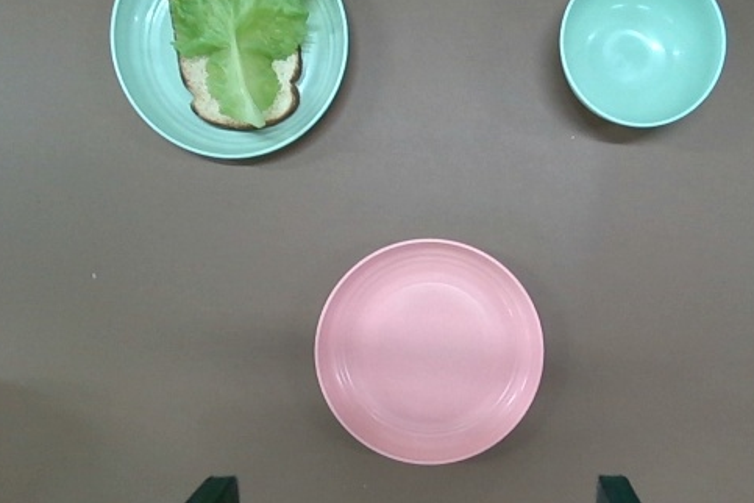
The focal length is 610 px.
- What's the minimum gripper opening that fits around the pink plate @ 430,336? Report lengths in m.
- I'd estimate 0.197 m.
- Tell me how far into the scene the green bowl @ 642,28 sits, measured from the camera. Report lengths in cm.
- 51.7 cm or so.
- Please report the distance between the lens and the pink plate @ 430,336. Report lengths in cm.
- 54.7 cm.
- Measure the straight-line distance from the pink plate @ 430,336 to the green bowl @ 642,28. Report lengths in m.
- roughly 0.326 m
